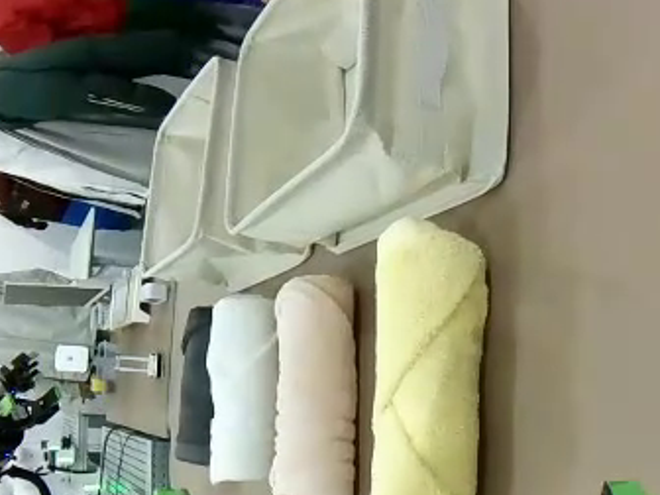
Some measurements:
Depth-wise, of the spot at pixel [220, 431] and the spot at pixel [576, 423], the nearer is the spot at pixel [576, 423].
Between the spot at pixel [440, 313] and the spot at pixel [645, 95], the one more in the foreground is the spot at pixel [645, 95].
Comparing the spot at pixel [317, 389] with the spot at pixel [637, 144], the object at greater depth is the spot at pixel [317, 389].
Looking through the camera, the spot at pixel [150, 287] is about 2526 millimetres away.
The spot at pixel [645, 95] and the spot at pixel [150, 287] sit about 2303 millimetres from each other.
The vector from the spot at pixel [440, 313] to the spot at pixel [637, 144] has a length of 167 millimetres.
